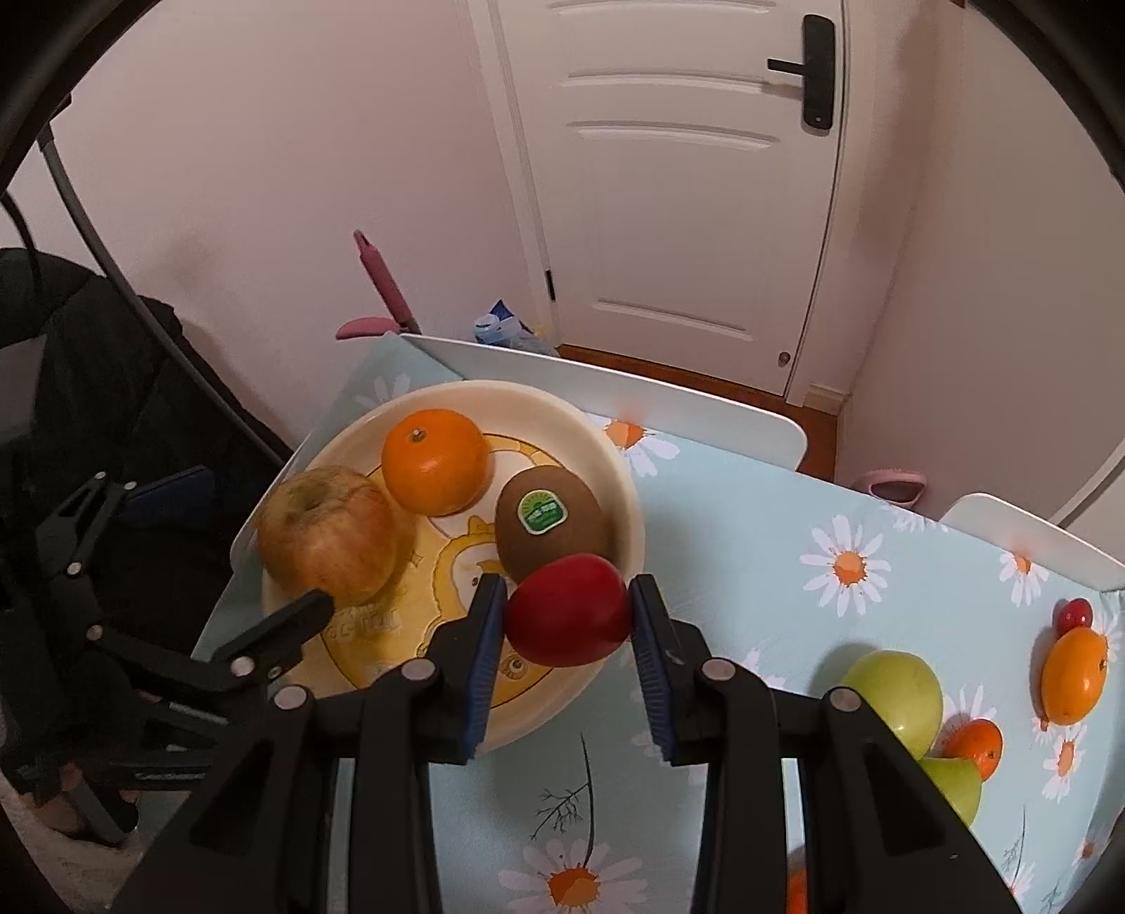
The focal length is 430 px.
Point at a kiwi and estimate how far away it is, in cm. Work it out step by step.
Position in the image: (548, 515)
Edges: (495, 532), (599, 505)
Span in pixels = sqrt((599 - 495)^2 + (532 - 505)^2) = 107 px
Actual span: about 4.6 cm
Distance = focal length * actual span / span in pixels = 430 * 4.6 / 107 = 18.5 cm
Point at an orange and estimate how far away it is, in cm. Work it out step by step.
Position in the image: (435, 455)
Edges: (435, 409), (435, 516)
Span in pixels = 516 - 409 = 107 px
Actual span: about 5.4 cm
Distance = focal length * actual span / span in pixels = 430 * 5.4 / 107 = 21.7 cm
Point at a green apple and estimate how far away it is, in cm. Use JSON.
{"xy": [896, 683], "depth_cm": 11.3}
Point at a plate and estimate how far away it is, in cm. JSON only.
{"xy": [529, 427], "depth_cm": 24.1}
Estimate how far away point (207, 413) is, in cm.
36.5
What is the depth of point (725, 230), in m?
0.860
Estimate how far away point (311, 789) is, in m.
0.047
